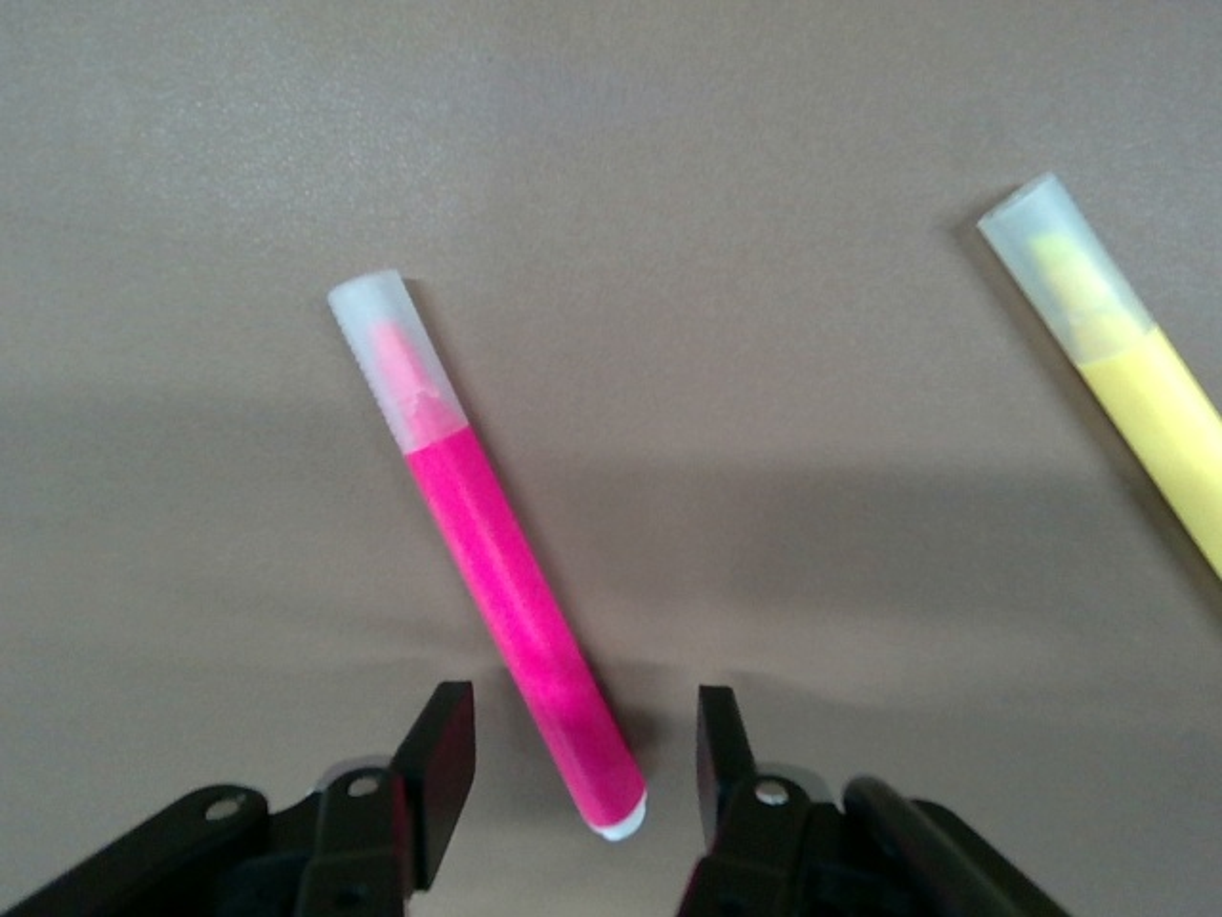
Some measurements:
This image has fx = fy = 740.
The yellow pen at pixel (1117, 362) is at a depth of 14 cm.
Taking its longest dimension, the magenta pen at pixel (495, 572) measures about 13 cm.
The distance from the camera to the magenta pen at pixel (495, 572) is 15 cm.
